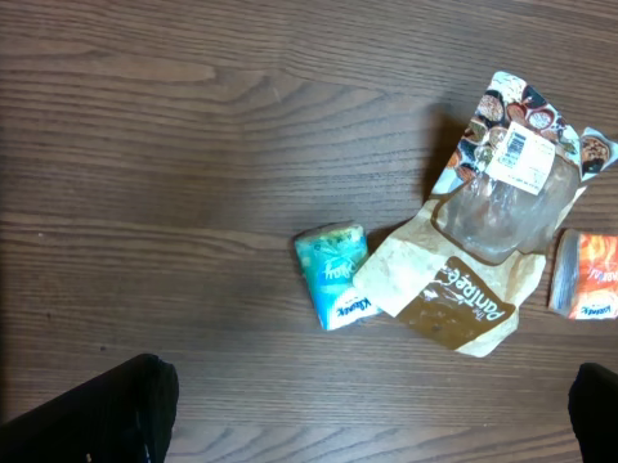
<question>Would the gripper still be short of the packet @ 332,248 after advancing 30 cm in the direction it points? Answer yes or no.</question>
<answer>No</answer>
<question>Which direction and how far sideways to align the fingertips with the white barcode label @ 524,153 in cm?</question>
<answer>Right 10.8 cm</answer>
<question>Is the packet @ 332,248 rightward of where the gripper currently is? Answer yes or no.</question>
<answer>No</answer>
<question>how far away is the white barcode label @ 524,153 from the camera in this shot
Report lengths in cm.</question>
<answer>29.2 cm</answer>
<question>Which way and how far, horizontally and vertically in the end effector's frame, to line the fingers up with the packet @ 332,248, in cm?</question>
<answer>Left 2.8 cm / down 7.4 cm</answer>
